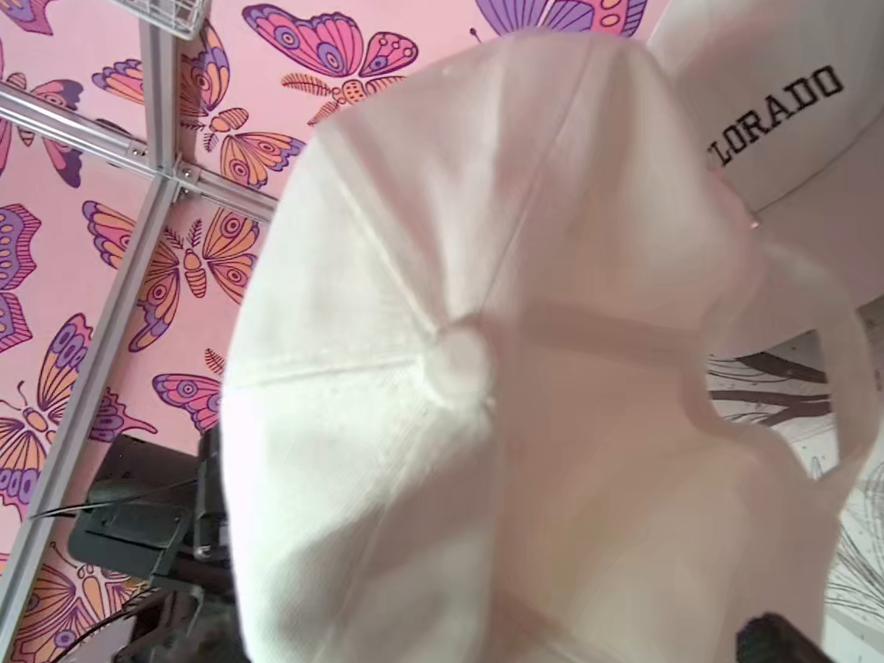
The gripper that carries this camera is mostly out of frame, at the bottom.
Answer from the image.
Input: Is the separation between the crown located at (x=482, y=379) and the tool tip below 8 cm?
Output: yes
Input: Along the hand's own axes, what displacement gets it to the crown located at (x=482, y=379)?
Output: 0.2 cm to the left / 4.4 cm up / 1.5 cm forward
